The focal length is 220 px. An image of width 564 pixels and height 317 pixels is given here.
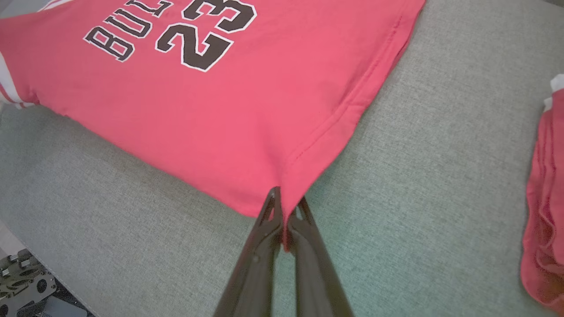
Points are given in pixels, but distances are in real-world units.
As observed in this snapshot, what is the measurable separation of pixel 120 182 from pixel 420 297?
24.8 centimetres

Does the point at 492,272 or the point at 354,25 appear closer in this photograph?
the point at 492,272

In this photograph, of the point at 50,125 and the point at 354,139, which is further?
the point at 50,125

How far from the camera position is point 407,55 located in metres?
0.180

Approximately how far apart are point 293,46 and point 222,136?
102 mm

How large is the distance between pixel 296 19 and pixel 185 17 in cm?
11.5

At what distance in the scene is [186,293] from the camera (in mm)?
163

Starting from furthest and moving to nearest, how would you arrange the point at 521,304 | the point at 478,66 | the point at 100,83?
the point at 100,83, the point at 478,66, the point at 521,304

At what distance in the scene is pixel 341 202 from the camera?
15.5 centimetres

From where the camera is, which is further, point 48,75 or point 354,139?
point 48,75

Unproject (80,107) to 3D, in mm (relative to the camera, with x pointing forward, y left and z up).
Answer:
(191, 184, 63)

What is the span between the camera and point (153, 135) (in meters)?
0.174

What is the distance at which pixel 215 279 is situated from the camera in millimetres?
160

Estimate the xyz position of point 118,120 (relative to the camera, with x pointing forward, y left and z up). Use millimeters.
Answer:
(182, 140, 48)

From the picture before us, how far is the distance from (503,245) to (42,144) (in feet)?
1.358

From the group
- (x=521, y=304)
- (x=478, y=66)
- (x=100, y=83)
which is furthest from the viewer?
(x=100, y=83)

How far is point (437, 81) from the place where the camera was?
17.1 cm

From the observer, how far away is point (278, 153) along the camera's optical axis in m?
0.157

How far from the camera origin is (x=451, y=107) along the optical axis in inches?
6.44

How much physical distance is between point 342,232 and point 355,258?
19 mm

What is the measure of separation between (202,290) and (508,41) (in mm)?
333

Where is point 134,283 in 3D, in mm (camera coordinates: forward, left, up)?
(173, 121, -87)

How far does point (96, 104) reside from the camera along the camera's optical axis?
0.190 m
